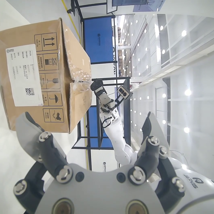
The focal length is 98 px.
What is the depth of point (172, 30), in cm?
357.9
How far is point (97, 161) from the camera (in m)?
3.327
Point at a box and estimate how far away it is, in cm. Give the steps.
Location: (37, 77)
Edges: (39, 22), (51, 131)
Size in the image = √((51 - 39)² + (131 - 22)²) = 110 px
Physical size ≈ 23.2 cm
Distance from the camera = focal length × physical size / size in the image = 98 × 23.2 / 110 = 20.7 cm
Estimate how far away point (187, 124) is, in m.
3.966
